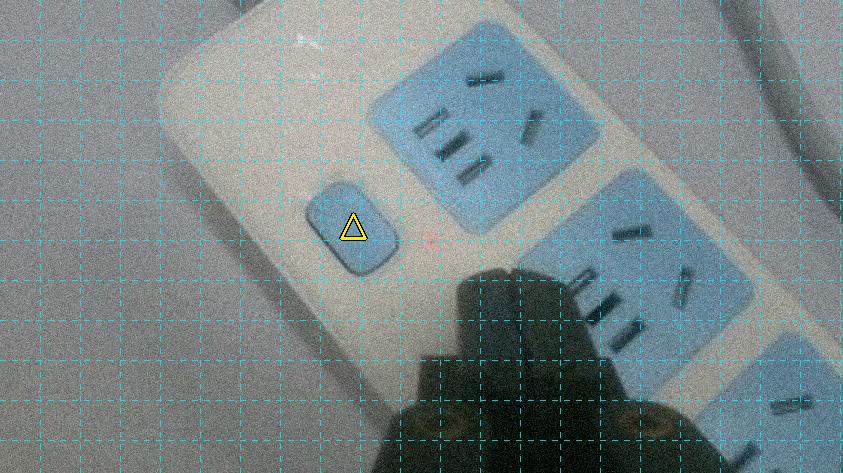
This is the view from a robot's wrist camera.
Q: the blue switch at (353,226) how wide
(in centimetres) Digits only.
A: 1.1
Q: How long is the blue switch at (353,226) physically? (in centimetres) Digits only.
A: 1.8
